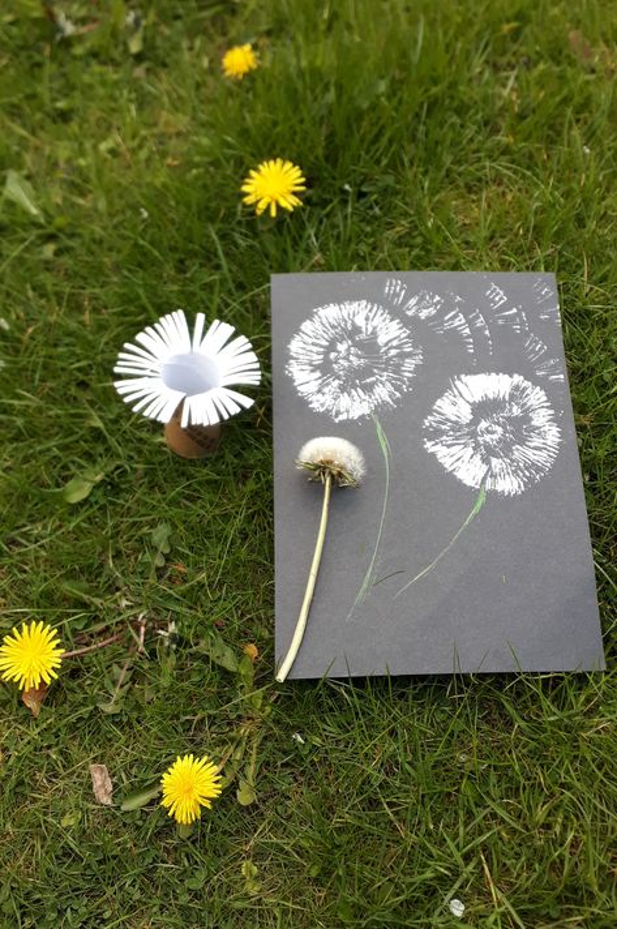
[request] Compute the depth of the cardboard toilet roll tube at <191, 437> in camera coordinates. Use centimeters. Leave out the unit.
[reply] 90.6
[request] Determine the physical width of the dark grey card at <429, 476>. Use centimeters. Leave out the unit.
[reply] 20.4
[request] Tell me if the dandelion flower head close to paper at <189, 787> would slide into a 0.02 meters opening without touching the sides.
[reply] no
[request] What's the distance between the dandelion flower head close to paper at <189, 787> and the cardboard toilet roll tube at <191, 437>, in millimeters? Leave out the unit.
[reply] 231
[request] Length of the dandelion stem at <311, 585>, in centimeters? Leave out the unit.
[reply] 13.4
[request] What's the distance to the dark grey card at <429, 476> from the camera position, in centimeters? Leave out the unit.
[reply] 90.5
